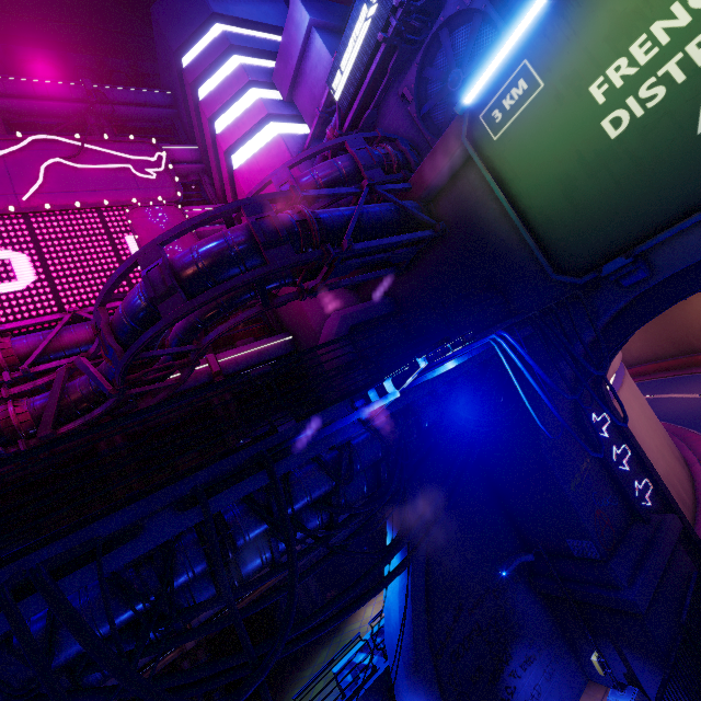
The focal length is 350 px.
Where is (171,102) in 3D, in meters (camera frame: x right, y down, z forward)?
(-11.94, -16.53, 23.36)

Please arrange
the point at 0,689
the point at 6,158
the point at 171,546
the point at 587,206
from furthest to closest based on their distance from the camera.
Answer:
the point at 6,158
the point at 587,206
the point at 171,546
the point at 0,689

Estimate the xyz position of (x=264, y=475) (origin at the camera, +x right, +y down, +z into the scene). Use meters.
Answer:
(-1.42, 2.07, 5.79)

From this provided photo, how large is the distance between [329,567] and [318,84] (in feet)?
79.6

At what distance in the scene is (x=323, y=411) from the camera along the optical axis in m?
6.67

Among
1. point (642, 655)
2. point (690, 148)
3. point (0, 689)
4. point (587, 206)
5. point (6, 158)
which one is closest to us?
point (0, 689)

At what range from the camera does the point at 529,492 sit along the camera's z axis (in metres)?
12.8

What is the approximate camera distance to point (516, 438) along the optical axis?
12516 millimetres

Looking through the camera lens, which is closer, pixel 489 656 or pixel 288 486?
pixel 288 486

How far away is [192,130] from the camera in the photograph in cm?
2308

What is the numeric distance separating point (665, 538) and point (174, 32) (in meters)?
34.6

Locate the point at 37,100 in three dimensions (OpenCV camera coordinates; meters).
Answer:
(-17.36, -13.89, 19.45)

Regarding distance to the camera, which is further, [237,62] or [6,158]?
[237,62]

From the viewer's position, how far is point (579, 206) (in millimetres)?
8312

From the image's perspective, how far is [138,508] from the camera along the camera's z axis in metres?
4.91

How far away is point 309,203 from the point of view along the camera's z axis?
1247 centimetres

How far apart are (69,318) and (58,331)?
0.64 m

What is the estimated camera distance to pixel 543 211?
896cm

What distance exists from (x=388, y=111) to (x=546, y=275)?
11.3 metres

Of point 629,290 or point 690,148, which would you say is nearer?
point 690,148

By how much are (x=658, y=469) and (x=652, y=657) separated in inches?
320

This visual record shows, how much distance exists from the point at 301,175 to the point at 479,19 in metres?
7.58

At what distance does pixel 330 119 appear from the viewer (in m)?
17.3
